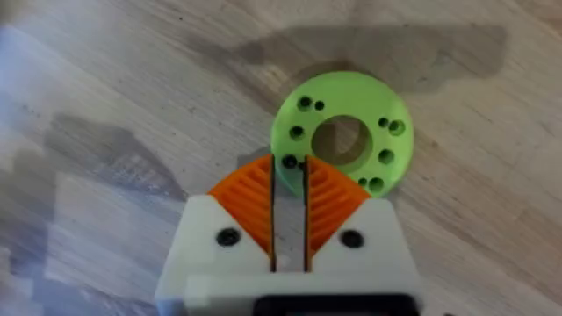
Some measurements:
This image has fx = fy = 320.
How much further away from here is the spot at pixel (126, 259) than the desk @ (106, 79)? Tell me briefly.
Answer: 0.037 metres farther.
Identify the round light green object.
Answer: It is a ring-shaped part, like a flange or disc, with a large central hole and smaller holes around it.
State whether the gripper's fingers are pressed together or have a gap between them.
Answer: The gripper's fingers have a gap between them.
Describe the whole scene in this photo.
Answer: A white gripper with two orange ribbed fingers reaches in from the bottom edge, over a light wood-grain surface. A light green ring-shaped part with several small holes lies just beyond the fingertips. Soft shadows fall across the surface.
